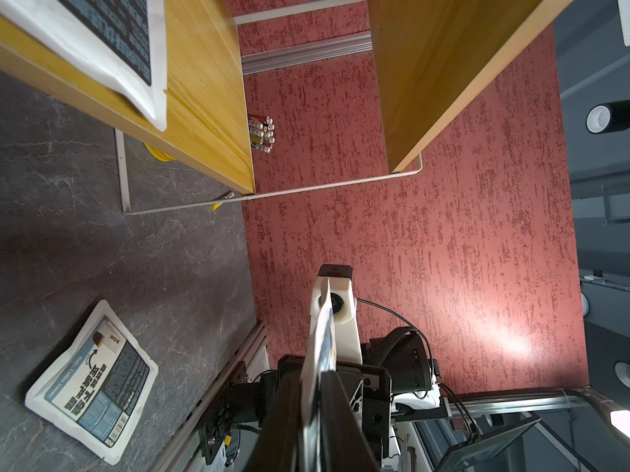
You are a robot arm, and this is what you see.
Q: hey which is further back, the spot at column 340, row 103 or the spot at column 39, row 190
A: spot at column 340, row 103
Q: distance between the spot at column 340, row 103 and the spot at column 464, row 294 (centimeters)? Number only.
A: 64.5
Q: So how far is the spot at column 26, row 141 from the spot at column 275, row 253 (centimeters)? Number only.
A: 62.1
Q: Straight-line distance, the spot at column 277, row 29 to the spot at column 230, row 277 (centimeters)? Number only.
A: 61.3
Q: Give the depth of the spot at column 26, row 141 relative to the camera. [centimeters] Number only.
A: 22.1
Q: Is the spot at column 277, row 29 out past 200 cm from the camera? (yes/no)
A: no
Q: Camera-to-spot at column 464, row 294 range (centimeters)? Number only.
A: 79.1
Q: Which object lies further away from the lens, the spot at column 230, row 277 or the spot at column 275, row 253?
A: spot at column 275, row 253
